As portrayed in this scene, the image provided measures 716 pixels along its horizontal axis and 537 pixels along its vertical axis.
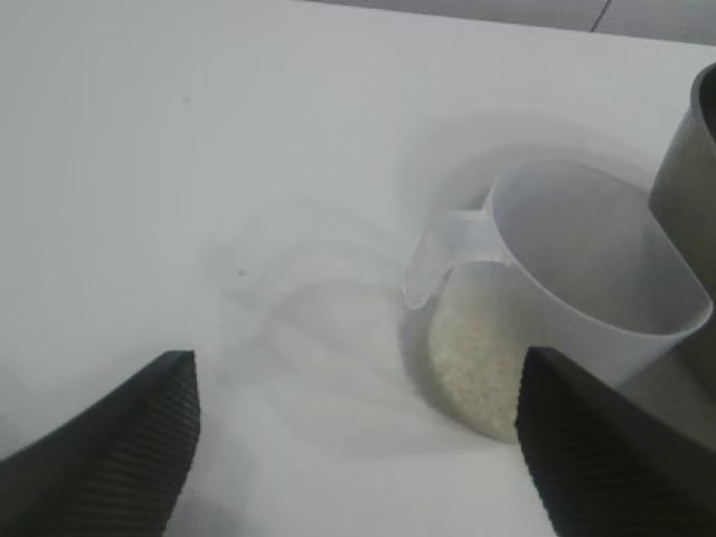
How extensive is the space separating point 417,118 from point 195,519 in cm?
25.7

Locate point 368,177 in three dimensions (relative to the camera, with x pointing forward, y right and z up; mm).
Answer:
(307, 2, 41)

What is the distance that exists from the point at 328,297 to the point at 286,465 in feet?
0.245

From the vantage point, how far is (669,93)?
468 mm

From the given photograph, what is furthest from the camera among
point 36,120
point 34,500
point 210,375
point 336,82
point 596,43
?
point 596,43

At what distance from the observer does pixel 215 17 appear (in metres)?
0.374

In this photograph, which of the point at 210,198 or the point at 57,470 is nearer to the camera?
the point at 57,470

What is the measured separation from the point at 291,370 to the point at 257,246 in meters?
0.063

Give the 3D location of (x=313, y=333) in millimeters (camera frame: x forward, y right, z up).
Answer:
(233, -21, -32)

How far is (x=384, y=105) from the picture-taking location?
0.355 meters

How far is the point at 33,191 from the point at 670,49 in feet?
1.748

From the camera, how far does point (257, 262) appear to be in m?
0.250

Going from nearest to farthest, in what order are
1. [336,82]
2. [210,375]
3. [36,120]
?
[210,375], [36,120], [336,82]

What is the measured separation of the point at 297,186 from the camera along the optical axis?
0.289 meters

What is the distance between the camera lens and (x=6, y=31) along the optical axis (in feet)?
1.021

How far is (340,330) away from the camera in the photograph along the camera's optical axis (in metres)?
0.237

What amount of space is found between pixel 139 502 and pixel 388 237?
0.197m

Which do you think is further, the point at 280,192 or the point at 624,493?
the point at 280,192

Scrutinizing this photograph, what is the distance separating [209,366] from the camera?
8.36 inches

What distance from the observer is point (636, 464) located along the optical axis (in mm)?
78

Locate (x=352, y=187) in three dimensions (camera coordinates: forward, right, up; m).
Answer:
(0.298, -0.006, 0.034)

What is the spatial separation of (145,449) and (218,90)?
26.4 centimetres

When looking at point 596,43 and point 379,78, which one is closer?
point 379,78
